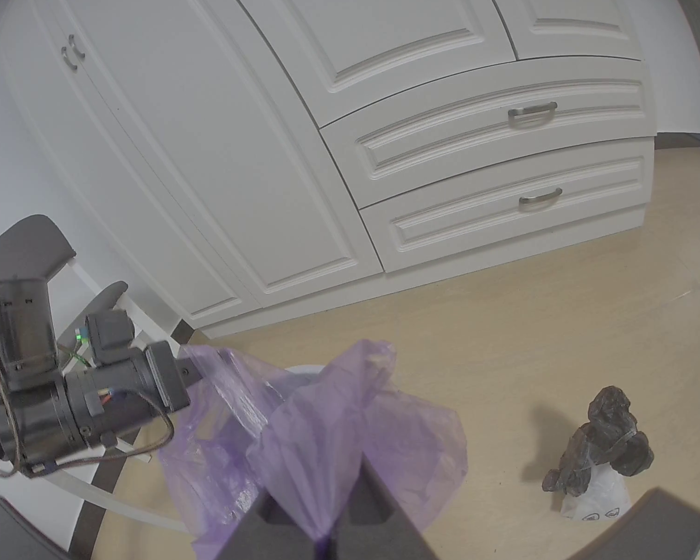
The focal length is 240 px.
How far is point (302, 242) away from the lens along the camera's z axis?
58.2cm

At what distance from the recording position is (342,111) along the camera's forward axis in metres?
0.40

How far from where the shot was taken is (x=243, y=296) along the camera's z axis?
712 mm

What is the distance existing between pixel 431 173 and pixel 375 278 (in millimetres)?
294

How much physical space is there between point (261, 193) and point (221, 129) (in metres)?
0.17

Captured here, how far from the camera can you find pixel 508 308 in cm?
48.0

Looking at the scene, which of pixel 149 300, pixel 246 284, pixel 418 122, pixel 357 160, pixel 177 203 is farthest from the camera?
pixel 149 300

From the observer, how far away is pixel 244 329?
32.90 inches

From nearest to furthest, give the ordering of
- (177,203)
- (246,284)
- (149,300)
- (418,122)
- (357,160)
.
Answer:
(418,122)
(357,160)
(177,203)
(246,284)
(149,300)

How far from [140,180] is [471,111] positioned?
770 millimetres

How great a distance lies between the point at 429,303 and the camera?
1.936 ft

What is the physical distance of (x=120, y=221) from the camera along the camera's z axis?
54.2 centimetres

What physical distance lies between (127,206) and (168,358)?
2.298ft

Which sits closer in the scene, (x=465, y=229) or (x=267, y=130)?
(x=267, y=130)

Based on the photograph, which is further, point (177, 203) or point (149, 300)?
point (149, 300)

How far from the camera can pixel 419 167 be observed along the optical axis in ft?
1.48

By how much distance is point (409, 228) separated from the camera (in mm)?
539

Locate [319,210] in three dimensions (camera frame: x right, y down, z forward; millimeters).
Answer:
(-66, -155, 528)

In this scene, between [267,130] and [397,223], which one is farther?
[397,223]

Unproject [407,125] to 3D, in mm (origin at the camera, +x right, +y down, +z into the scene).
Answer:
(111, -285, 406)

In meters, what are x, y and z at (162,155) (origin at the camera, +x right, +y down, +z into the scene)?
(-0.430, -0.312, 0.438)

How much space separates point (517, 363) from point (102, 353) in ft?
1.86

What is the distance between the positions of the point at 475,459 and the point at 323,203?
21.87 inches
